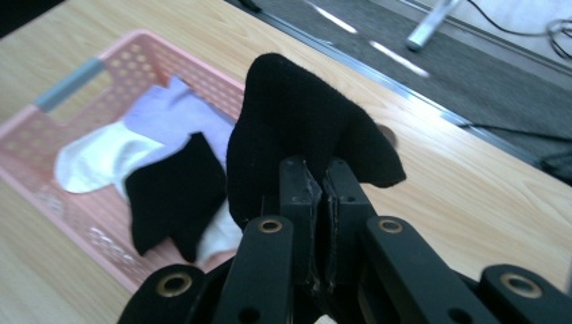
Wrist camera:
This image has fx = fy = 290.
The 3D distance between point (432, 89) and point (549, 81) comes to 541 mm.
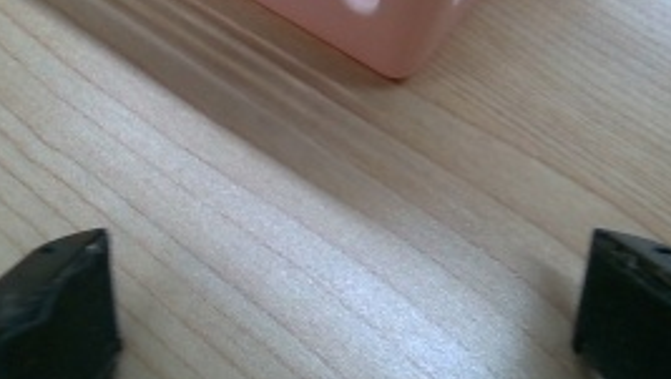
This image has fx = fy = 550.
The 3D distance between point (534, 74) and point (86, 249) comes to 101 mm.
